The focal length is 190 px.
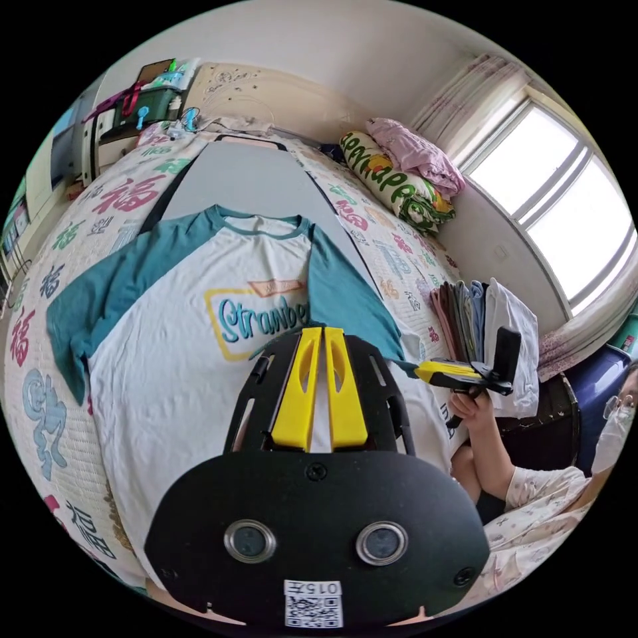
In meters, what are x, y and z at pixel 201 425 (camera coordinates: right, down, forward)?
(-0.144, 0.119, 0.179)

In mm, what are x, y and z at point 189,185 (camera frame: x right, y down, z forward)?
(-384, -412, 369)

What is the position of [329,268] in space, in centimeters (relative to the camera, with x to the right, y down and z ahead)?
(1.9, -12.1, 38.7)

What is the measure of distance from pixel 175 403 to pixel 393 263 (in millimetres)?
693

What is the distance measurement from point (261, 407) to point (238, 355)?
0.191 meters

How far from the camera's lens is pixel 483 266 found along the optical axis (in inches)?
40.32

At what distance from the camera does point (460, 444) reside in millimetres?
383

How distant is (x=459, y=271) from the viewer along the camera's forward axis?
1188 mm

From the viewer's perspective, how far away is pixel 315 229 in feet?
1.446

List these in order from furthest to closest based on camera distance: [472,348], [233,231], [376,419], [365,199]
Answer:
[365,199], [472,348], [233,231], [376,419]

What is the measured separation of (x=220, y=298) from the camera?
26.9 centimetres

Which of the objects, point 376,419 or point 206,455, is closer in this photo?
point 376,419

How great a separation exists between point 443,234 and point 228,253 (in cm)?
164.8

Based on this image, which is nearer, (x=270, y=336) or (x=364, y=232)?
(x=270, y=336)

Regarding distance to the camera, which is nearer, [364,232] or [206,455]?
[206,455]

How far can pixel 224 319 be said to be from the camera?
256 mm

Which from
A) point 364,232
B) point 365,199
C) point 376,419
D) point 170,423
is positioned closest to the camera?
point 376,419

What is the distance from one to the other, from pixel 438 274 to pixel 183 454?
1.162 metres

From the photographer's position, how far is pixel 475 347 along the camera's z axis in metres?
0.487

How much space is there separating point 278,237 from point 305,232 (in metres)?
0.081

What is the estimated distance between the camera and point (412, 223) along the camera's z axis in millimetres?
1138

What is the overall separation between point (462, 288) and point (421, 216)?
86.7cm

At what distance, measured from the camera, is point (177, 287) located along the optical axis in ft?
0.801
